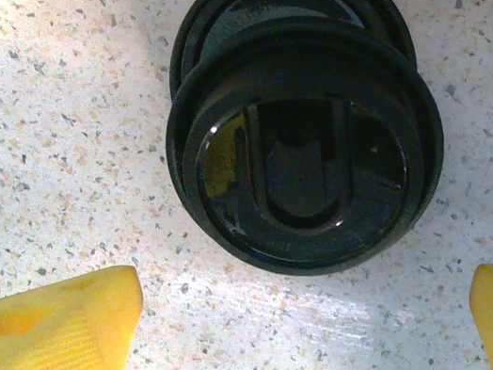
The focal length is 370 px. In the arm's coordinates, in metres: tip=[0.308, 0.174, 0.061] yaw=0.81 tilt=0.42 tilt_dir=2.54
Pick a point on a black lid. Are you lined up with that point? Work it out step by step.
Black lid: at (303, 167)
Spot straight below the gripper: (310, 252)
Error right in the picture ≈ -0.001 m
Error up in the picture ≈ 0.028 m
Picture right, in the arm's axes = (cos(yaw), sin(yaw)) = (cos(0.81), sin(0.81)) = (0.689, 0.724)
Picture up, in the arm's axes = (-sin(yaw), cos(yaw)) = (-0.724, 0.689)
Move = error right × picture right + error up × picture up = -0.001 × (0.689, 0.724) + 0.028 × (-0.724, 0.689) = (-0.021, 0.019) m
Target = tip + move = (0.308, 0.174) + (-0.021, 0.019) = (0.287, 0.193) m
Length of the move = √((-0.021)² + 0.019²) = 0.028 m
Lined up (within 0.02 m)? 0.028 ≥ 0.02, so no
